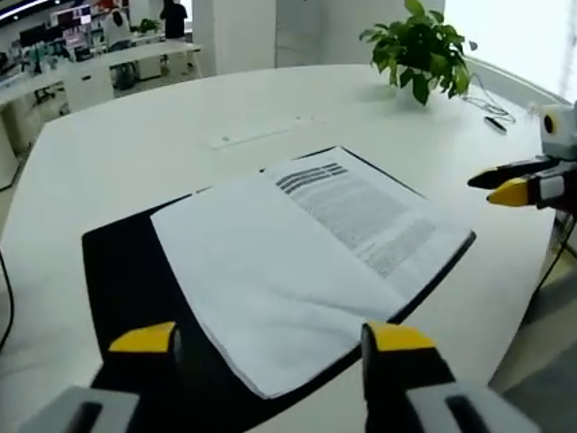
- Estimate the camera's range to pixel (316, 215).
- 38.1 centimeters.
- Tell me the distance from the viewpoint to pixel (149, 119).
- 66.1 centimeters.
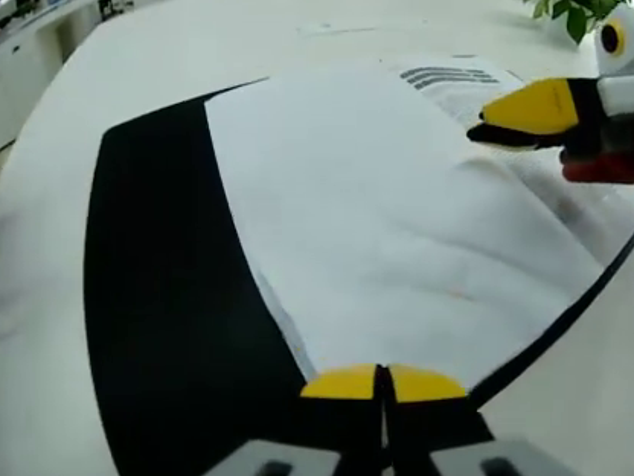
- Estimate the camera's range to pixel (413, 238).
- 17.1 centimeters.
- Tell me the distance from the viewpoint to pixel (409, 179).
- 19.9 centimeters.
